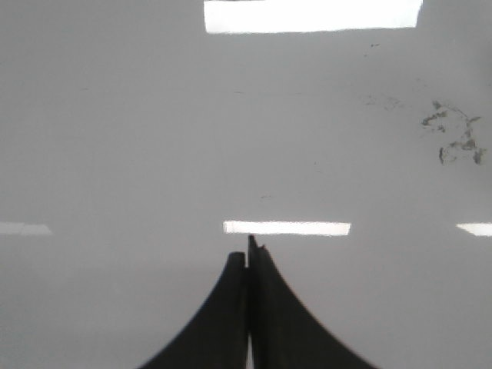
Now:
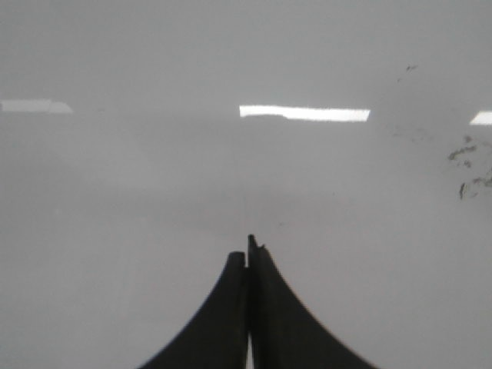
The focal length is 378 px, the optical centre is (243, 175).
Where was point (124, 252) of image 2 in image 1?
[90, 235]
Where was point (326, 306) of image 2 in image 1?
[317, 289]
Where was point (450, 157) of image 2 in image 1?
[423, 123]
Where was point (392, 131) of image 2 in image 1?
[365, 100]
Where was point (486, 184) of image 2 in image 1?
[463, 148]
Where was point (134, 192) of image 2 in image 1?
[108, 169]
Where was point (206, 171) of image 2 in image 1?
[185, 145]
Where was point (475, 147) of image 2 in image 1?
[445, 112]
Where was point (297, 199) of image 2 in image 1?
[278, 170]
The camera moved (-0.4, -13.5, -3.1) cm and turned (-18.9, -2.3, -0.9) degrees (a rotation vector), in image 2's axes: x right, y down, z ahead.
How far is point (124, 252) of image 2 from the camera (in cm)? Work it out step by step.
Match in image 1: (90, 235)
Lens distortion: small
Without the rotation = (90, 235) rotated by (18.9, 2.3, 0.9) degrees = (107, 107)
Disparity in y = 107 - 252 = -145 px
Pixels from centre = 107 - 175 = -68 px
Depth = (focal length * move down - pixels from centre * move ahead) / disparity = (378 * (-13.5) - (-68) * (-3.1)) / (-145) = (-5103 - 210.8) / (-145) = -5313.8 / (-145) = 36.6 cm
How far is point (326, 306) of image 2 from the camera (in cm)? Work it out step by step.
Match in image 1: (317, 289)
Lens distortion: small
Without the rotation = (317, 289) rotated by (18.9, 2.3, 0.9) degrees = (329, 163)
Disparity in y = 163 - 306 = -143 px
Pixels from centre = 163 - 175 = -12 px
Depth = (focal length * move down - pixels from centre * move ahead) / disparity = (378 * (-13.5) - (-12) * (-3.1)) / (-143) = (-5103 - 37.2) / (-143) = -5140.2 / (-143) = 35.9 cm
